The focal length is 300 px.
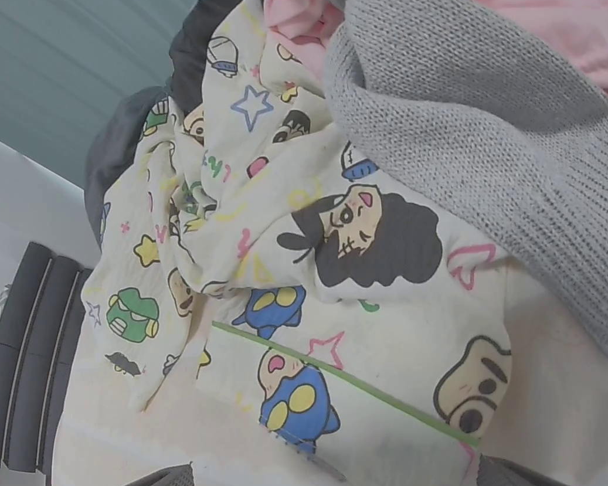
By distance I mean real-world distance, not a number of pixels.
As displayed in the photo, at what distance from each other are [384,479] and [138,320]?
0.717 feet

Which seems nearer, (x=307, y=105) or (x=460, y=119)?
(x=460, y=119)

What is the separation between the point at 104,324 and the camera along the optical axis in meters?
0.23

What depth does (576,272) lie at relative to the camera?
0.09 meters

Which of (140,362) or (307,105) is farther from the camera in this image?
(140,362)

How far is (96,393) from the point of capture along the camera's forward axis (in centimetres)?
28.3

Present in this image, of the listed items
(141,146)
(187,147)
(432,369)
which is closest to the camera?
(432,369)

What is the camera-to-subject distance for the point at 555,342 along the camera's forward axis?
0.08m

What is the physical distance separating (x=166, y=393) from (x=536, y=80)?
0.924 feet

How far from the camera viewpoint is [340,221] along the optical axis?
129 millimetres

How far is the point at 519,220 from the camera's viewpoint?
10.7 centimetres

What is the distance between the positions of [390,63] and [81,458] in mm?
442

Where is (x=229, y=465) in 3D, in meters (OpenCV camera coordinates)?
(-0.043, 0.117, 0.133)

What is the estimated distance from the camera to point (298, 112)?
175mm

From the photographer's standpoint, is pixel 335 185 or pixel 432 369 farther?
pixel 335 185

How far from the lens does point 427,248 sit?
10.9 cm

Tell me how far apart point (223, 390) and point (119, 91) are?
67.75 inches

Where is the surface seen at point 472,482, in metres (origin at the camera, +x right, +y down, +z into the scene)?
(0.059, 0.081, 0.074)

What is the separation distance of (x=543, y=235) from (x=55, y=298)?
2.05 meters

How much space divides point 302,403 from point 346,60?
15.8cm

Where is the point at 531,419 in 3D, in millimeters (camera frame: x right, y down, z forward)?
(79, 57, 75)

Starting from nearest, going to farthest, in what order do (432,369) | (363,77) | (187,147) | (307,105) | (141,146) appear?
(432,369)
(363,77)
(307,105)
(187,147)
(141,146)

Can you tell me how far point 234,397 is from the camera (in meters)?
0.15
